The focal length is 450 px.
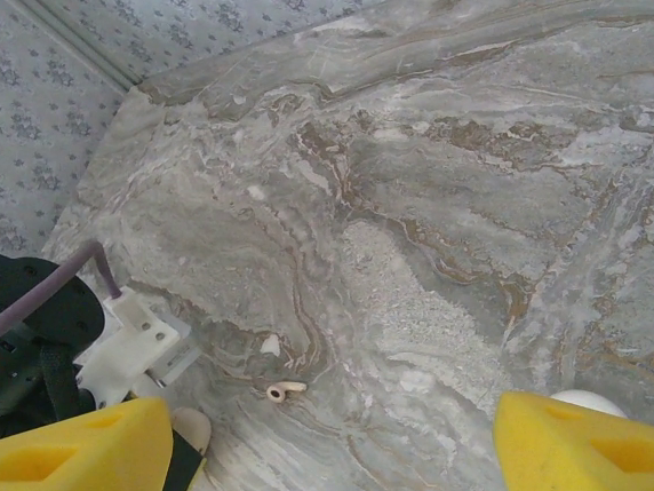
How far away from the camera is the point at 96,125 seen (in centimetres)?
82.9

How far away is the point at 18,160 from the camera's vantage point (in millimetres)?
727

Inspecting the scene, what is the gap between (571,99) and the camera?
33.8cm

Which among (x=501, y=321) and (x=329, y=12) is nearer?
(x=501, y=321)

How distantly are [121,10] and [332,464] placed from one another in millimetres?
740

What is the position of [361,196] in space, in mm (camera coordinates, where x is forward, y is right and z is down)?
(404, 32, -44)

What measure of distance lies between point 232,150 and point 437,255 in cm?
31.6

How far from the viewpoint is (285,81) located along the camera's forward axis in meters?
0.558

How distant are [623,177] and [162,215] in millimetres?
487

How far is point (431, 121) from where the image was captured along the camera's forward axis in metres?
0.402

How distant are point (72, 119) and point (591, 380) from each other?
0.867m

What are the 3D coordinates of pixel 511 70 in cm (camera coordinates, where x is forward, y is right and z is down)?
(38.0, 15.8, -15.0)

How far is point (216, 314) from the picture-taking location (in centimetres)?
43.2

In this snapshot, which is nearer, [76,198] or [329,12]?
[329,12]

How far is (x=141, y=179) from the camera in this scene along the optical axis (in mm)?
640

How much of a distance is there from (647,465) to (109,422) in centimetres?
9.1

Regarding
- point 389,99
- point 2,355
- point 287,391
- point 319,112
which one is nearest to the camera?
point 2,355

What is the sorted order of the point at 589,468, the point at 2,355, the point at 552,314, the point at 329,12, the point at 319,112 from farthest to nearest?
1. the point at 329,12
2. the point at 319,112
3. the point at 552,314
4. the point at 2,355
5. the point at 589,468

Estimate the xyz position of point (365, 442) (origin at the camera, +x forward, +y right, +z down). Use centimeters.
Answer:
(30.1, 2.6, 13.3)

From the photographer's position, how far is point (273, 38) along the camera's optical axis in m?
0.629

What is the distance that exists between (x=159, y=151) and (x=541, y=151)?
519 millimetres

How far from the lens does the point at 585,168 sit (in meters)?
0.307
